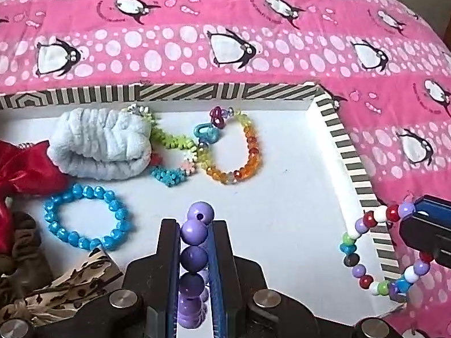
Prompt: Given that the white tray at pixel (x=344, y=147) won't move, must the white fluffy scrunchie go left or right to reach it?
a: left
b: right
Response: b: right

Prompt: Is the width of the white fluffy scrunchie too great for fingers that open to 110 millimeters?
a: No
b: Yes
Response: a: No

